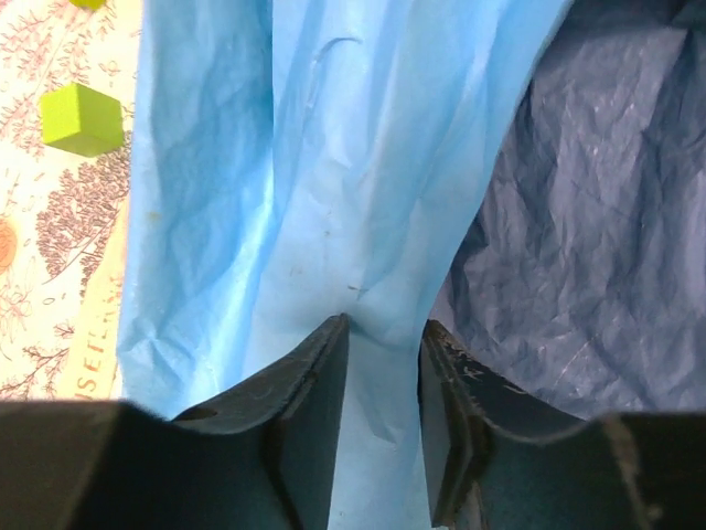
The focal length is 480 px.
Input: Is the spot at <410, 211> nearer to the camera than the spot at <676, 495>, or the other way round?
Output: The spot at <676, 495>.
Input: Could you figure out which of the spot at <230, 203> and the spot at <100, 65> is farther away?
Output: The spot at <100, 65>.
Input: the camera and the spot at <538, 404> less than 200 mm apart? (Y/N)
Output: Y.
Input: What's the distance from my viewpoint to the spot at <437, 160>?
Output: About 134 mm.
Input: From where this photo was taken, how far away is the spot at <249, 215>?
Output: About 188 mm.
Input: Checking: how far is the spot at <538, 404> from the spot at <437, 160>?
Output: About 78 mm.
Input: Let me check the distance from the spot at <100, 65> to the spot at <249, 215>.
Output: About 146 mm.
